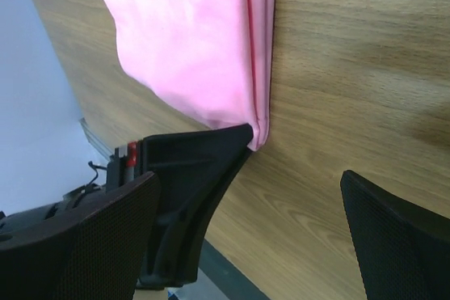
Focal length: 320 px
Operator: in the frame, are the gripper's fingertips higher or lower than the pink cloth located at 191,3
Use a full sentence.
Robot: In the frame, the gripper's fingertips appear lower than the pink cloth located at 191,3.
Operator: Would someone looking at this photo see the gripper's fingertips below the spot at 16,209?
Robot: No.
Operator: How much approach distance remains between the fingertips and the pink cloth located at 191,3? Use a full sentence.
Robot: In the pointing direction, the distance still to close between the jaws and the pink cloth located at 191,3 is 11.4 cm.
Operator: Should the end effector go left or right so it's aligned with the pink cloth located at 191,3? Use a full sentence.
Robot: Relative to my fingers, the pink cloth located at 191,3 is on my left.
